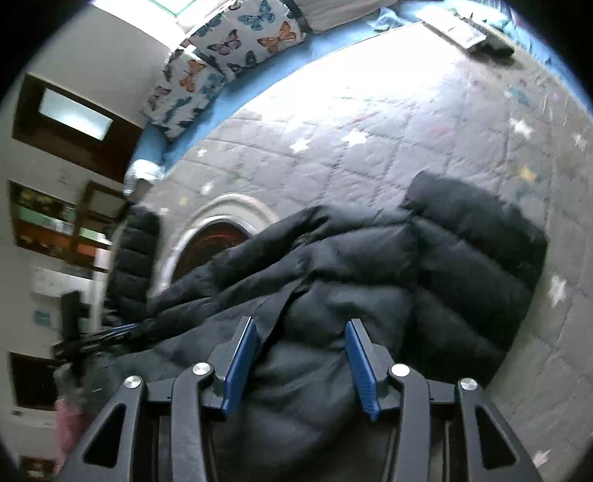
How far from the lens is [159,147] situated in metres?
1.472

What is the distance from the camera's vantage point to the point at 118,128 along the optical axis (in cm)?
165.9

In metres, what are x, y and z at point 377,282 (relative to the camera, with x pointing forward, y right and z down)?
(0.135, 0.048, 0.024)

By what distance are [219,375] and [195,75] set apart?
5.874 ft

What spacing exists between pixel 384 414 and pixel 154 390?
75 mm

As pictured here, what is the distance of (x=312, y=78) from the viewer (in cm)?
27.7

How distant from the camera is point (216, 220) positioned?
11.98 inches

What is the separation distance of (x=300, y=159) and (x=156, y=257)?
321mm

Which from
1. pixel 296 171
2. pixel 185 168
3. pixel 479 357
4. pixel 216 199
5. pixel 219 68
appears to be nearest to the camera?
pixel 479 357

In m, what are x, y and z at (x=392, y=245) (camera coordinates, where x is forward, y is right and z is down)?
(0.137, 0.057, 0.002)

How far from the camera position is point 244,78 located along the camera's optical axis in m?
1.199

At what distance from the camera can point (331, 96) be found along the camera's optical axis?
0.247 m

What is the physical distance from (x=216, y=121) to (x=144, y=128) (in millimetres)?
1174

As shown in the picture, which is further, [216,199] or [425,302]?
[216,199]

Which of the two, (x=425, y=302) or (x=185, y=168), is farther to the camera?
(x=185, y=168)

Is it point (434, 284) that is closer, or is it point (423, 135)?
point (434, 284)

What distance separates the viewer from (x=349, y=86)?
237 mm

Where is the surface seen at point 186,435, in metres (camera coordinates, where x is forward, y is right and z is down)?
(0.041, -0.028, 0.048)

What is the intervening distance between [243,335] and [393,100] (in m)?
0.244

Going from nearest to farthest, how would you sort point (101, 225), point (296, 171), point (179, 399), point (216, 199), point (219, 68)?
point (179, 399) < point (296, 171) < point (216, 199) < point (219, 68) < point (101, 225)

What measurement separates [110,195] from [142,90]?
159.0 centimetres

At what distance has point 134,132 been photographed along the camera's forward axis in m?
1.766

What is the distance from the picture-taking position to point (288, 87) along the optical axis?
0.980 feet
